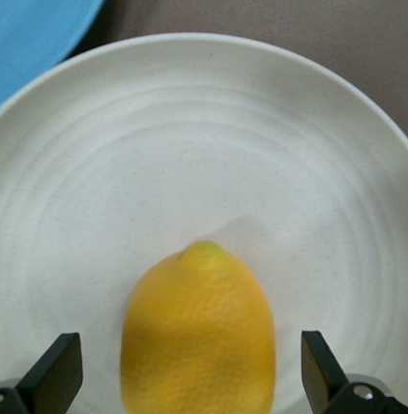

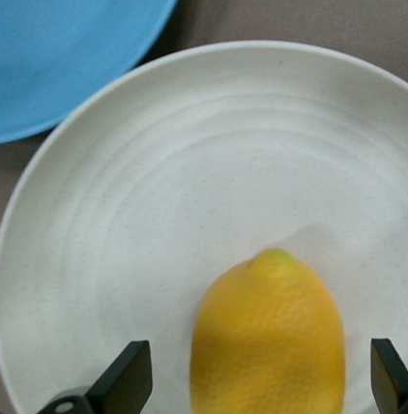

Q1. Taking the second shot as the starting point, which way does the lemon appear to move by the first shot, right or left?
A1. left

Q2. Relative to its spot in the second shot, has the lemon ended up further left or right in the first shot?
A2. left

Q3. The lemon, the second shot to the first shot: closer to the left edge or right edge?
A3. left edge

